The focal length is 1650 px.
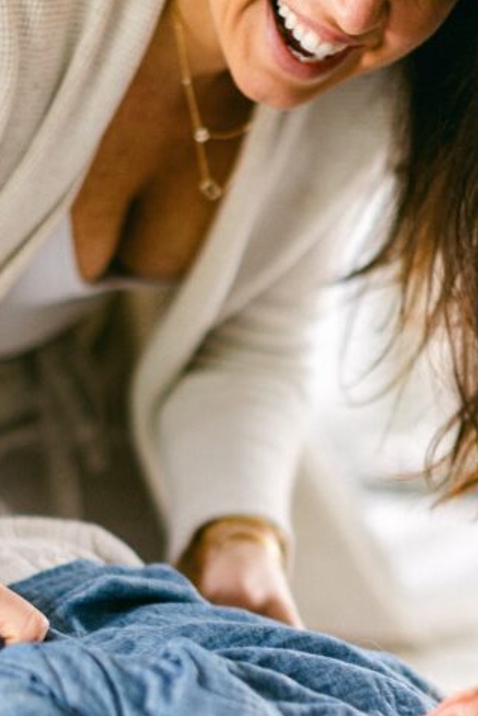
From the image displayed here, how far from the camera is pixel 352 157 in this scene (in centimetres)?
158

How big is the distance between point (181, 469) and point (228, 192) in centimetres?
28

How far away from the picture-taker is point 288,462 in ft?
5.41

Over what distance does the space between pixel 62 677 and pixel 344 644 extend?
27 centimetres

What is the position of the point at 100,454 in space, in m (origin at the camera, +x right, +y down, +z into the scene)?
(-0.14, 0.10, 1.73)

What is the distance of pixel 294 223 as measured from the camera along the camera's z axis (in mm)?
1615

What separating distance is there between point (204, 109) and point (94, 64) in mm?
199

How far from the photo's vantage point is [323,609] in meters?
1.83

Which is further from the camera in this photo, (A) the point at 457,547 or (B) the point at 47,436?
(A) the point at 457,547

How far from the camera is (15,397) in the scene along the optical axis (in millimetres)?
1672

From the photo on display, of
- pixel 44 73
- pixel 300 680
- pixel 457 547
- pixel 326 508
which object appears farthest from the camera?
pixel 457 547

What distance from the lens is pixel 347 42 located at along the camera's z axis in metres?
1.27

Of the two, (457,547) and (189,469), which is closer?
(189,469)

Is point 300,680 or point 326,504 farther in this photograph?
point 326,504

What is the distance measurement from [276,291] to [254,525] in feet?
0.91

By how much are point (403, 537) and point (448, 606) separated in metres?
0.36

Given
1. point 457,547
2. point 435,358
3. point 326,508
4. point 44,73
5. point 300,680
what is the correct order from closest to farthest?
point 300,680
point 44,73
point 435,358
point 326,508
point 457,547

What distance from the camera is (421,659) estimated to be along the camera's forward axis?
1784 mm

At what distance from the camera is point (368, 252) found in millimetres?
1659

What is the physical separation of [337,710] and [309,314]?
0.83 metres

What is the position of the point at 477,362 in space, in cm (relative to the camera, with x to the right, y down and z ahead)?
(21, 0, 144)

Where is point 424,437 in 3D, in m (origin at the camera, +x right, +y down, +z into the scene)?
(0.31, 0.13, 2.76)

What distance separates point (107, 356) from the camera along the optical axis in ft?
5.84
